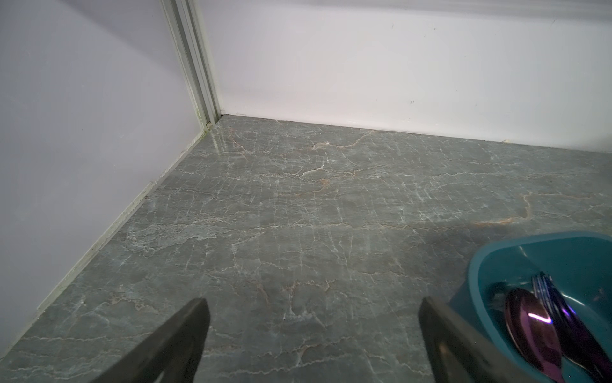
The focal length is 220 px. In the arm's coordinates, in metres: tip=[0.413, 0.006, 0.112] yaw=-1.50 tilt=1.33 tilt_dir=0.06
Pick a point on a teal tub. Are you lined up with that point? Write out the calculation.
Teal tub: pixel (513, 261)
Going straight down, the gripper lands at: (305, 371)
Offset right in the picture ≈ 0.171 m
Offset up in the picture ≈ 0.057 m
Picture right, in the arm's axes = (cos(yaw), sin(yaw)) = (cos(-1.50), sin(-1.50)) = (0.071, -0.997)
Picture up, in the arm's axes = (-sin(yaw), cos(yaw)) = (0.997, 0.071)
Move = offset right * picture right + offset up * picture up = 0.171 * (0.071, -0.997) + 0.057 * (0.997, 0.071) = (0.069, -0.166) m
New position = tip + move = (0.413, 0.006) + (0.069, -0.166) = (0.482, -0.160) m
Length of the move = sqrt(0.069^2 + (-0.166)^2) = 0.180 m
Lined up (within 0.02 m)? 0.180 >= 0.02, so no
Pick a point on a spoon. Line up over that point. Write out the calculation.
Spoon: pixel (530, 326)
Going straight down, the gripper lands at: (305, 371)
Offset right in the picture ≈ 0.173 m
Offset up in the picture ≈ 0.020 m
Picture right, in the arm's axes = (cos(yaw), sin(yaw)) = (cos(-1.50), sin(-1.50)) = (0.071, -0.997)
Picture up, in the arm's axes = (-sin(yaw), cos(yaw)) = (0.997, 0.071)
Move = offset right * picture right + offset up * picture up = 0.173 * (0.071, -0.997) + 0.020 * (0.997, 0.071) = (0.032, -0.171) m
New position = tip + move = (0.413, 0.006) + (0.032, -0.171) = (0.445, -0.165) m
Length of the move = sqrt(0.032^2 + (-0.171)^2) = 0.174 m
Lined up already (within 0.02 m)? 0.174 >= 0.02, so no
